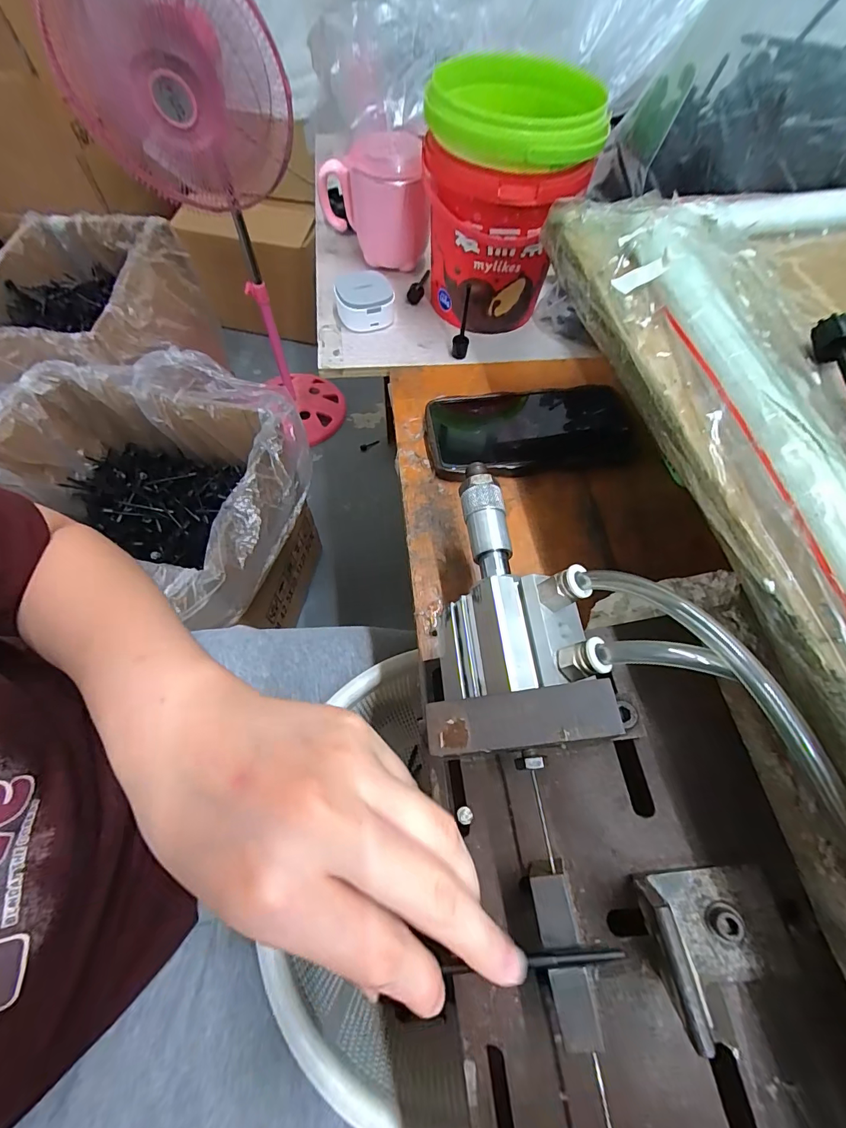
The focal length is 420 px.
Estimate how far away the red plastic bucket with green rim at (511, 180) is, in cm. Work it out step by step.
Edges: (461, 55), (461, 357)
Real size ~ 26.5 cm
Size in the image = 357 - 55 = 302 px
Depth = focal length * real size / size in the image = 420 * 26.5 / 302 = 36.9 cm
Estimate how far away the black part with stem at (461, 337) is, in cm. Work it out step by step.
Edges: (469, 284), (458, 360)
Real size ~ 6.8 cm
Size in the image = sqrt((469 - 458)**2 + (360 - 284)**2) = 77 px
Depth = focal length * real size / size in the image = 420 * 6.8 / 77 = 37.1 cm
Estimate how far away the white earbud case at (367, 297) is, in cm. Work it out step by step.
Edges: (365, 270), (364, 333)
Real size ~ 6.1 cm
Size in the image = sqrt((365 - 364)**2 + (333 - 270)**2) = 63 px
Depth = focal length * real size / size in the image = 420 * 6.1 / 63 = 40.7 cm
